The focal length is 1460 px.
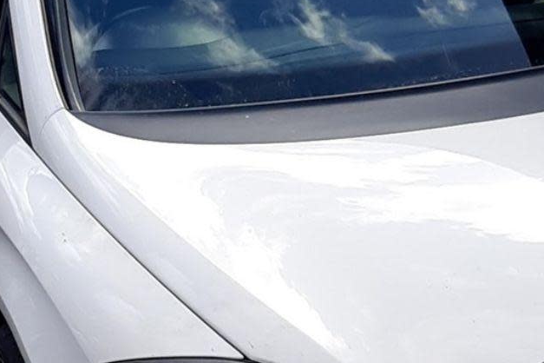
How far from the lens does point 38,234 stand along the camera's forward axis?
279 cm

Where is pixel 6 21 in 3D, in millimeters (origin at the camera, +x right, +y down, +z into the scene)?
(-611, -369, 3379)

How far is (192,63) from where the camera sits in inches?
126

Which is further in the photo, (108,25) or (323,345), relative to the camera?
(108,25)

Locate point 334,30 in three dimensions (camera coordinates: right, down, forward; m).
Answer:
(0.14, -0.34, 3.30)

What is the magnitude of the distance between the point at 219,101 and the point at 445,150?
534mm

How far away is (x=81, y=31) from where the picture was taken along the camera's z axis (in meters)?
3.23

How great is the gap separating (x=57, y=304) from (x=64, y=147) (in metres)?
0.40

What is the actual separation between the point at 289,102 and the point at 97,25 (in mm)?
496

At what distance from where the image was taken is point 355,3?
11.0 ft

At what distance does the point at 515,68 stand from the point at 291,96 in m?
0.52

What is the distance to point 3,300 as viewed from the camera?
285cm

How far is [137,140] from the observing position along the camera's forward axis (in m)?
2.93

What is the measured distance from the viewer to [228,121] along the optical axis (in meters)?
3.00

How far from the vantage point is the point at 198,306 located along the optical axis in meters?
2.48

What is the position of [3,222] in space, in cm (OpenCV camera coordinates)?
(-54, 8, 295)

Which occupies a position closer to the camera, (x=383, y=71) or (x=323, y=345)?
(x=323, y=345)

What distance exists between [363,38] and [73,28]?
2.12ft

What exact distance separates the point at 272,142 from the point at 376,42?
497mm

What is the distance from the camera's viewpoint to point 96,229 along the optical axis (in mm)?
2713
